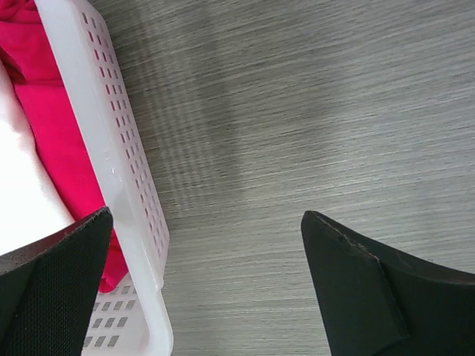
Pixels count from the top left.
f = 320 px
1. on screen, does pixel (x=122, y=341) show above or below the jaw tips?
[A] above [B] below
B
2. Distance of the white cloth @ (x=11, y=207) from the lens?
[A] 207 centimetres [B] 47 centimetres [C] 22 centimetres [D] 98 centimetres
C
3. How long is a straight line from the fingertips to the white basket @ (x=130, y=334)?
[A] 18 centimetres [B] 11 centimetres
B
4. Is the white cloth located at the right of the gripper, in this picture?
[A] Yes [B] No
B
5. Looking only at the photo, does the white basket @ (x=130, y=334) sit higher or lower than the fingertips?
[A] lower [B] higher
A
